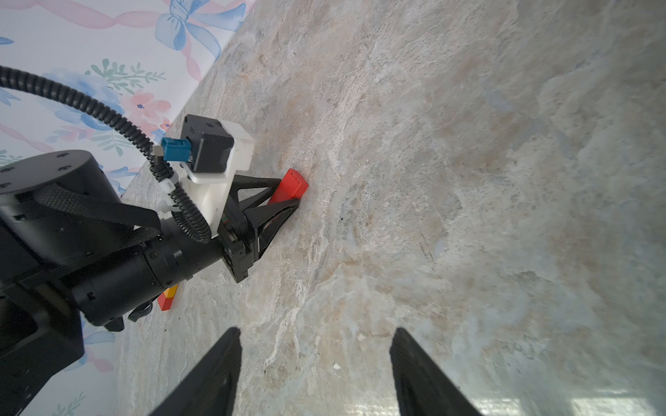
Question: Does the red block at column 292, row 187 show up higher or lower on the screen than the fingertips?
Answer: Higher

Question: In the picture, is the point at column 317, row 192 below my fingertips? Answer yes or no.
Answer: No

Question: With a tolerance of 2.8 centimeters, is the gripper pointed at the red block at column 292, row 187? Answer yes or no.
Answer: No

